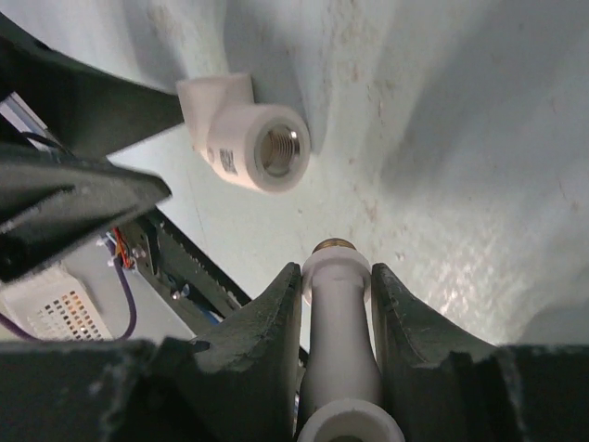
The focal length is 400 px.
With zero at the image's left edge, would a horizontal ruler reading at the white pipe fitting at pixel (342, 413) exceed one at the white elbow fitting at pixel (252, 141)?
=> yes
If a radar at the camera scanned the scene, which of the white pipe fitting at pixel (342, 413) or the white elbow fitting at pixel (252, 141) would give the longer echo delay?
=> the white elbow fitting
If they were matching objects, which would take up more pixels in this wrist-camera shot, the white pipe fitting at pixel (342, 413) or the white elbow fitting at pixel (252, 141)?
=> the white pipe fitting
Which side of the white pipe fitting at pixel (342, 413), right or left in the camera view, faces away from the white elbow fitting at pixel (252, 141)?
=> right
